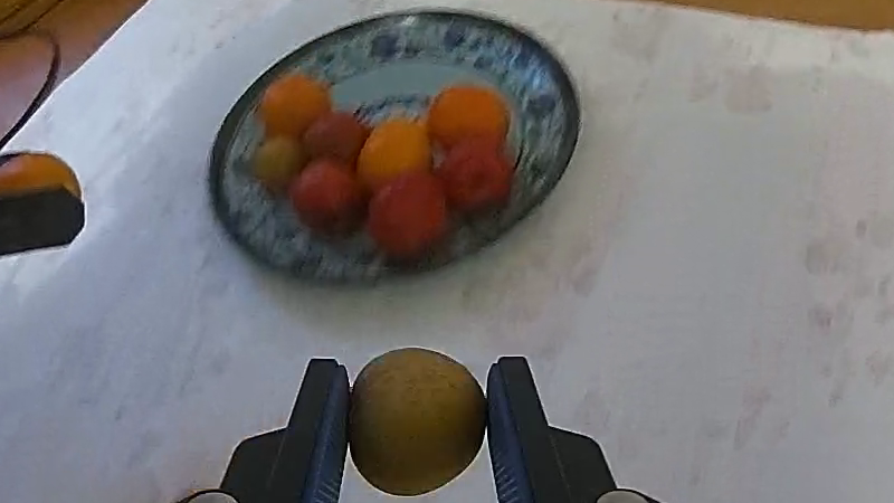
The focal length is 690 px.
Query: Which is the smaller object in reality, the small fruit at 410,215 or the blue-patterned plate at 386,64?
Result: small fruit
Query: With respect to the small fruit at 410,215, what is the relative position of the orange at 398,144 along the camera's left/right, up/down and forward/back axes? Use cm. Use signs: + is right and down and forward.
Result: -0.6, -2.9, 2.3
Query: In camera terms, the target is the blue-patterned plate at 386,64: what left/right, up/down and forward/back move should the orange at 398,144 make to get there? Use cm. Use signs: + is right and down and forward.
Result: -1.0, -5.0, 7.8
